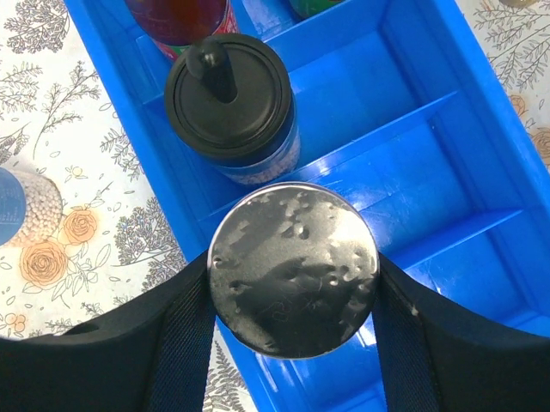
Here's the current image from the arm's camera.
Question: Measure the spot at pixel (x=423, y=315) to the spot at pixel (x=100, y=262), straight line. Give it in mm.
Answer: 279 mm

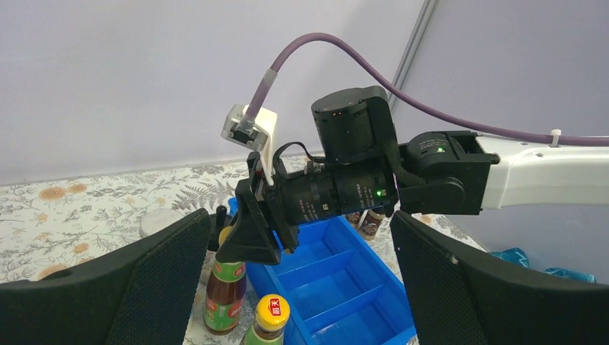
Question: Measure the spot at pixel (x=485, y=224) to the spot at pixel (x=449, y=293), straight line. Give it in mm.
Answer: 880 mm

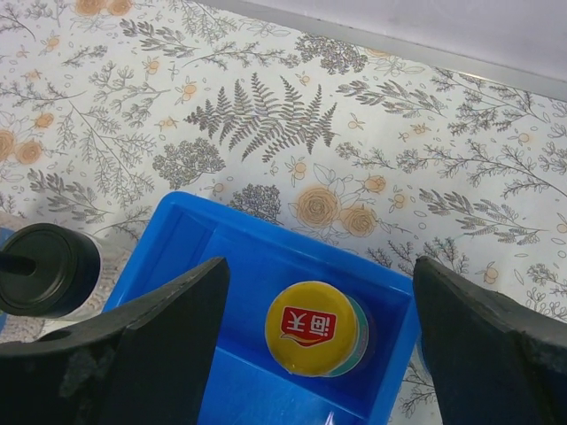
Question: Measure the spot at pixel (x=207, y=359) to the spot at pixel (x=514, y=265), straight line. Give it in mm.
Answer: 280 mm

